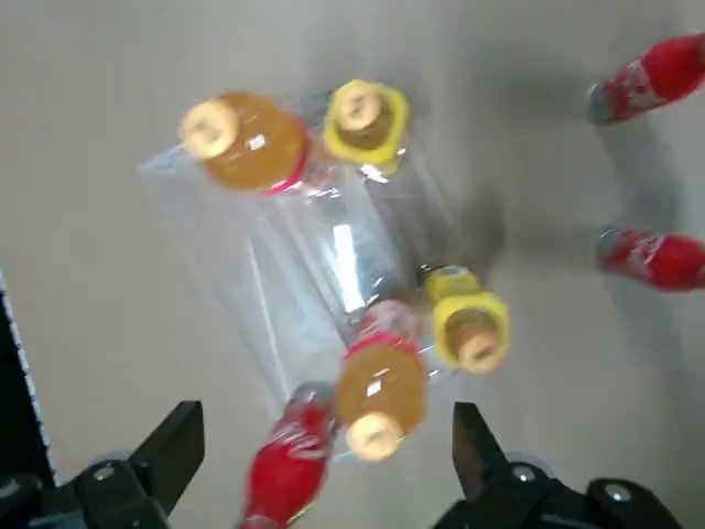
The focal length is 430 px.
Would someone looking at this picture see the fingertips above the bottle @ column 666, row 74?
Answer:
no
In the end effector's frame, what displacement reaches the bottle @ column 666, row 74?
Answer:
26.3 cm right / 18.7 cm up / 22.4 cm forward
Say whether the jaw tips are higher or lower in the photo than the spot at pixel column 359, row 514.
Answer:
higher
